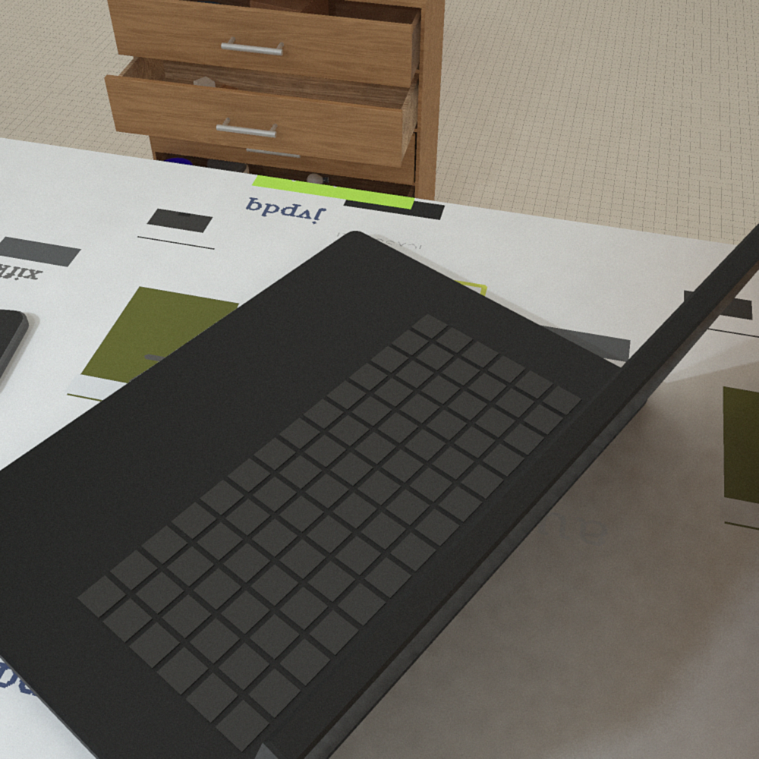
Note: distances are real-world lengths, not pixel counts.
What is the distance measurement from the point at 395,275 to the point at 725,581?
27.2 centimetres

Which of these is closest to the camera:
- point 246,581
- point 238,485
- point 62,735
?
point 62,735

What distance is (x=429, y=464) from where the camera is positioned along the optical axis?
489 millimetres

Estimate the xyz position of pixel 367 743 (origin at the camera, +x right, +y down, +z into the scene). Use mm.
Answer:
(-5, 156, 397)

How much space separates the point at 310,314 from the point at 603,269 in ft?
0.665

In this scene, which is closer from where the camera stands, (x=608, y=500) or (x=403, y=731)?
(x=403, y=731)

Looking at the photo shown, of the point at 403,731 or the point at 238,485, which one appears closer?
the point at 403,731

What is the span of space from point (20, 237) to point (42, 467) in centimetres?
22.8

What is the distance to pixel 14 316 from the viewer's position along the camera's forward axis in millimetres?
577

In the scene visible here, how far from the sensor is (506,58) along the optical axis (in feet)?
9.064

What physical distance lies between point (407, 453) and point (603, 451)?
11.0 cm

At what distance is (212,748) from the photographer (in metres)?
0.383

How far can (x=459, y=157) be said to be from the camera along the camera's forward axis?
238.5 cm

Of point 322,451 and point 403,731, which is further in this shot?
point 322,451

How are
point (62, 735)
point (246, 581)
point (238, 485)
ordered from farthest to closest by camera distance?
point (238, 485)
point (246, 581)
point (62, 735)

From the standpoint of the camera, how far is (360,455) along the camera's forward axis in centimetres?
49.4

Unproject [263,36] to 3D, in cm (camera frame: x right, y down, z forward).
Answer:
(-20.4, -60.5, 163.3)

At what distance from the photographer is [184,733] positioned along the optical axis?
38.8 centimetres

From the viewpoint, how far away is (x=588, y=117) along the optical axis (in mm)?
2527

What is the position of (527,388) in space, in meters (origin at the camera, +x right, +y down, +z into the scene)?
(0.085, 0.005, 0.527)

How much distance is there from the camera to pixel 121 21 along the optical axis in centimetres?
167.5

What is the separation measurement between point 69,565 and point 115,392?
0.114m

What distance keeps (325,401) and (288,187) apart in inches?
9.20
